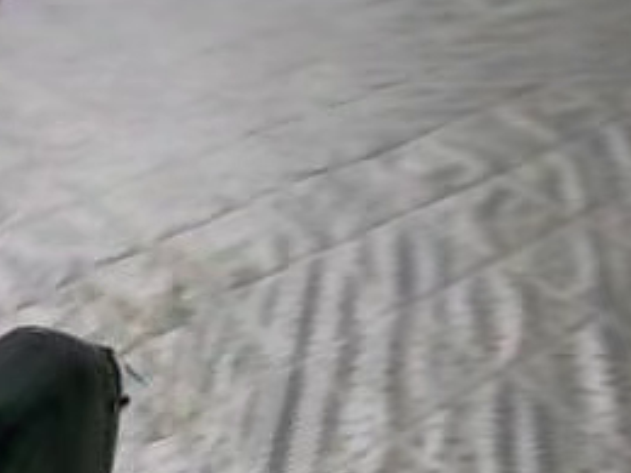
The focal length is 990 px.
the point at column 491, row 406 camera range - 24.8 in.
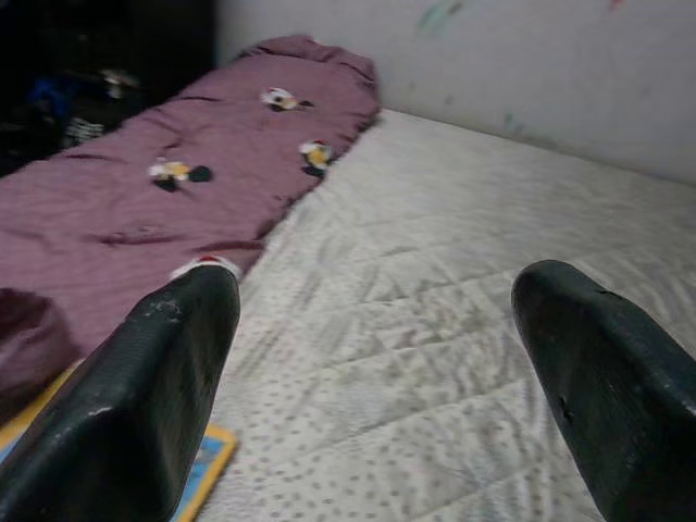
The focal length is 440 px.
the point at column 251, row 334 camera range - 22.5 in.
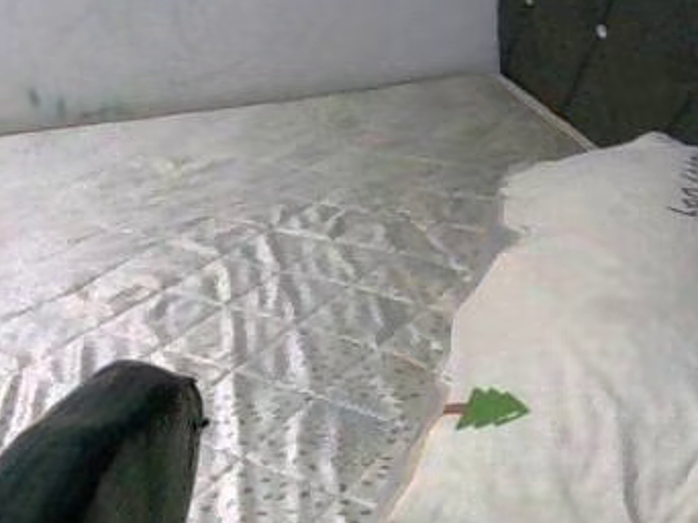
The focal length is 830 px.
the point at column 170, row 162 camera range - 52.7 in.
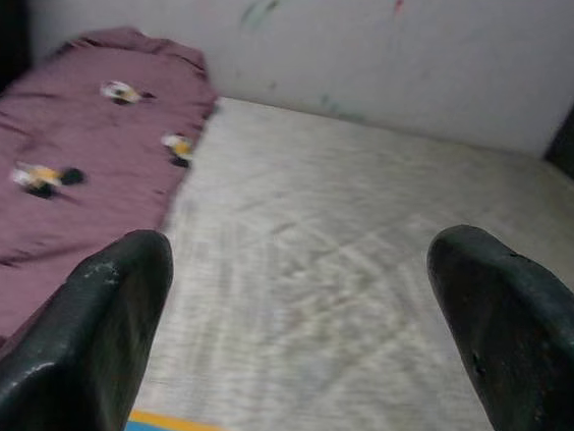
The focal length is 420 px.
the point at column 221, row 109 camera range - 50.2 in.
